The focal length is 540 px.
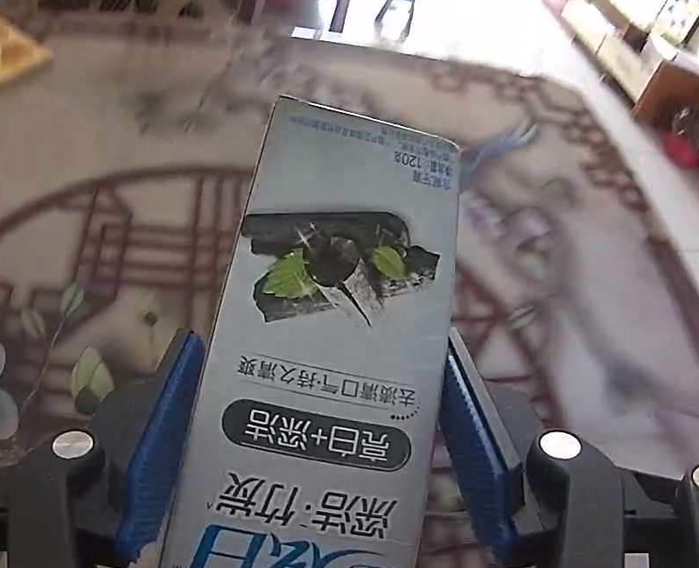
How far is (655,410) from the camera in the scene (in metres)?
0.37

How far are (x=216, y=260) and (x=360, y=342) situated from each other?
10.50 inches

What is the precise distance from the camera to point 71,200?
350 mm

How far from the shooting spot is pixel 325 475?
0.313ft

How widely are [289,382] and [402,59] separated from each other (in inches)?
21.99

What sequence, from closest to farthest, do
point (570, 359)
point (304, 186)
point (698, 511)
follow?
point (698, 511) < point (304, 186) < point (570, 359)

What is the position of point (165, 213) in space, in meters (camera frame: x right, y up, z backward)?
(-0.131, 0.049, -0.367)

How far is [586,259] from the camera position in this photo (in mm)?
452

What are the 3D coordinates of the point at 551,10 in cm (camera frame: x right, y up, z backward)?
(135.0, 172.5, -299.3)

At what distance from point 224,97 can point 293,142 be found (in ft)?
1.25

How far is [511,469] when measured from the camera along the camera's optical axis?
79mm

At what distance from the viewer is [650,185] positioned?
6.674ft

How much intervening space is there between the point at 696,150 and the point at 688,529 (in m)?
2.70

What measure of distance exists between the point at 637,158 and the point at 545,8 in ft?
5.11

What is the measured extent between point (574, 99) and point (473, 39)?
6.811 feet

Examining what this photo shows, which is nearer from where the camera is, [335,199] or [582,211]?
[335,199]

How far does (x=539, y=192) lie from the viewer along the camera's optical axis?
0.49 m

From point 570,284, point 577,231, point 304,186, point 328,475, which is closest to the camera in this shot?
point 328,475

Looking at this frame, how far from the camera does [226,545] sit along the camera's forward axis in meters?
0.09

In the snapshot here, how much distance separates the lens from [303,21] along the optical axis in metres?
2.06

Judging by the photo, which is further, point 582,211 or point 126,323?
point 582,211

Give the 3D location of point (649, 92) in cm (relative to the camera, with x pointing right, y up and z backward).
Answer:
(151.2, 89.2, -225.2)

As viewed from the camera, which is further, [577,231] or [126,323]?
[577,231]
